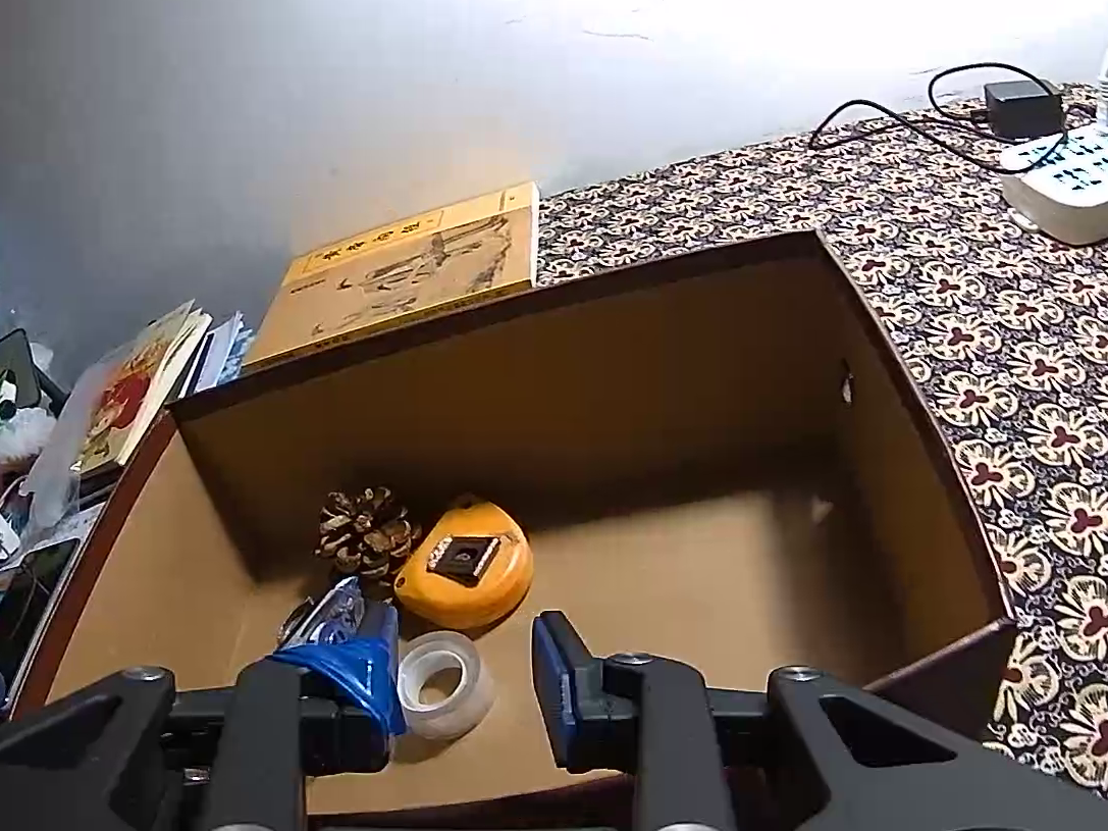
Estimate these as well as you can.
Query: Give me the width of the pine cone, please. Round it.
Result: 4 centimeters.
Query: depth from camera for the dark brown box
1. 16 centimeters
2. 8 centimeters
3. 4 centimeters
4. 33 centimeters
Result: 4
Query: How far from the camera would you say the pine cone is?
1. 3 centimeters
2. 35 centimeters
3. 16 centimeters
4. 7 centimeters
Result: 2
